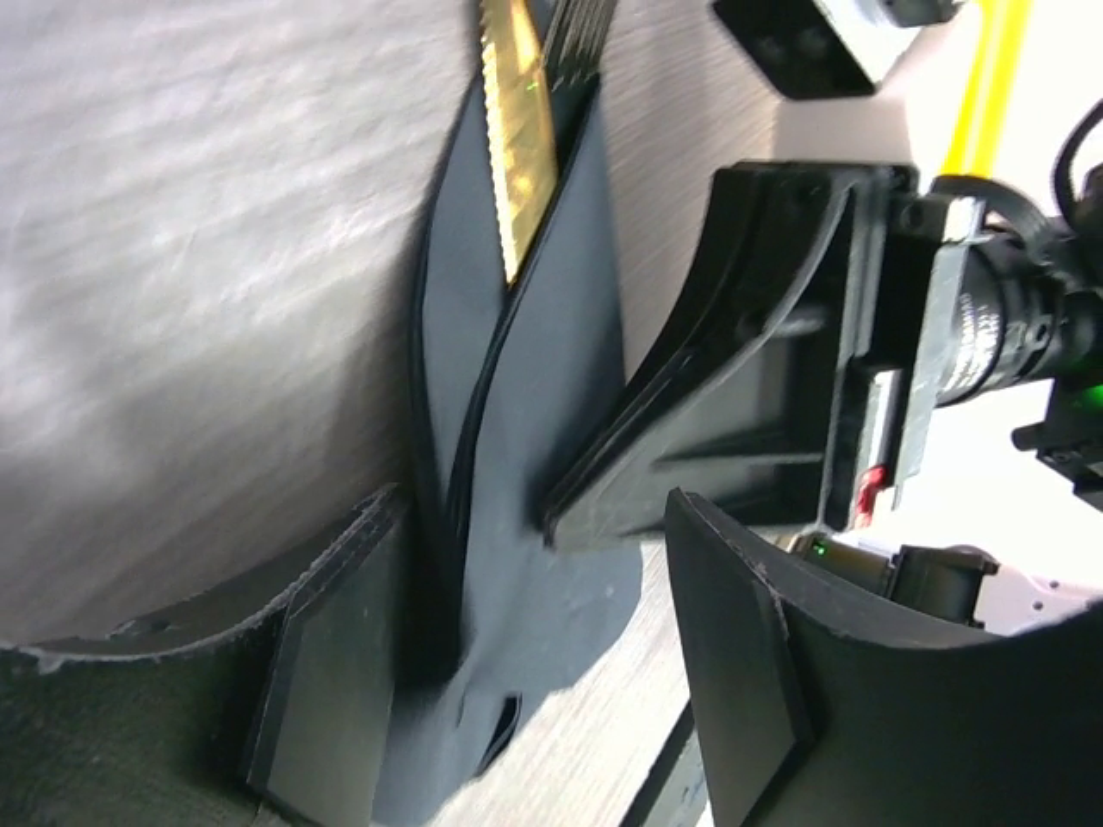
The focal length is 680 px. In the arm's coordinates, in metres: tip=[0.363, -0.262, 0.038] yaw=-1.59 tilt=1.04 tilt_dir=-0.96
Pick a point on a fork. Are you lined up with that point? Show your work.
Fork: pixel (573, 47)
Spot straight below the gripper: (456, 473)
Gap right in the image: about 0.044 m
Gap up in the image: about 0.097 m
Image right, in the arm's axes = (cos(yaw), sin(yaw)) = (cos(-1.59), sin(-1.59)) = (-0.019, -1.000)
Image up, in the arm's axes = (-sin(yaw), cos(yaw)) = (1.000, -0.019)
Move = gap right * image right + gap up * image up = 0.044 * (-0.019, -1.000) + 0.097 * (1.000, -0.019) = (0.096, -0.046) m
Target = tip + move = (0.363, -0.262) + (0.096, -0.046) = (0.459, -0.308) m
Length of the move = sqrt(0.096^2 + (-0.046)^2) = 0.106 m
Lined up (within 0.02 m)? 0.106 >= 0.02, so no
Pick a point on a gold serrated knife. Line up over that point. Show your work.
Gold serrated knife: pixel (519, 104)
Spot straight below the gripper: (456, 473)
Gap right in the image: about 0.024 m
Gap up in the image: about 0.082 m
Image right, in the arm's axes = (cos(yaw), sin(yaw)) = (cos(-1.59), sin(-1.59)) = (-0.019, -1.000)
Image up, in the arm's axes = (-sin(yaw), cos(yaw)) = (1.000, -0.019)
Move = gap right * image right + gap up * image up = 0.024 * (-0.019, -1.000) + 0.082 * (1.000, -0.019) = (0.082, -0.026) m
Target = tip + move = (0.363, -0.262) + (0.082, -0.026) = (0.445, -0.288) m
Length of the move = sqrt(0.082^2 + (-0.026)^2) = 0.086 m
Lined up already (within 0.02 m)? 0.086 >= 0.02, so no
